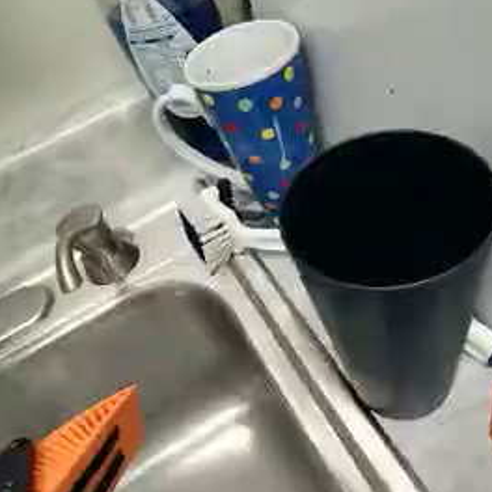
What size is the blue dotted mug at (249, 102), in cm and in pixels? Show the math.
Actual span ≈ 14.2 cm
Edge pixels: (205, 171), (297, 30)
Span in the image = √((297 - 205)² + (171 - 30)²) = 168 px
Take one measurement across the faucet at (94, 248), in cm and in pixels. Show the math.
Actual span ≈ 7.3 cm
Edge pixels: (85, 205), (102, 284)
Span in the image = √((102 - 85)² + (284 - 205)²) = 81 px
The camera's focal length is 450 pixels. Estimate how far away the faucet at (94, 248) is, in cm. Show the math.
Distance = focal length × actual span / span in the image = 450 × 7.3 / 81 = 40.6 cm
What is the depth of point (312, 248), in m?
0.211
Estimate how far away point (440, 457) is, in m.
0.277
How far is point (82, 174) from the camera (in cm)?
44.2
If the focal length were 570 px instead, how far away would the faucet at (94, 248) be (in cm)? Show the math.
Distance = focal length × actual span / span in the image = 570 × 7.3 / 81 = 51.4 cm
